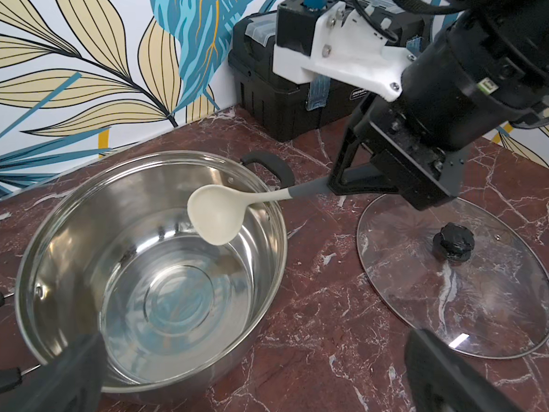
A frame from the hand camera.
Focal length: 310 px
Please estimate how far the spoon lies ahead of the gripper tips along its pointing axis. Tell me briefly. 280mm in the pointing direction.
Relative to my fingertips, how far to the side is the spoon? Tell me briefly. Maybe 50mm left.
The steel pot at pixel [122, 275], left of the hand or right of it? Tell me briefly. Left, no doubt.
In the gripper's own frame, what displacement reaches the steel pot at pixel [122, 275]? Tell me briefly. Move the gripper 173mm left, 221mm down and 245mm forward.
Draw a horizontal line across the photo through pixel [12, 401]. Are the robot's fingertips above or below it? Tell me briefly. The robot's fingertips appear above pixel [12, 401] in the photo.
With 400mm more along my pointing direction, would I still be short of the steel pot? Nope
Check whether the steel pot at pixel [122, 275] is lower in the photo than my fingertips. Nope.
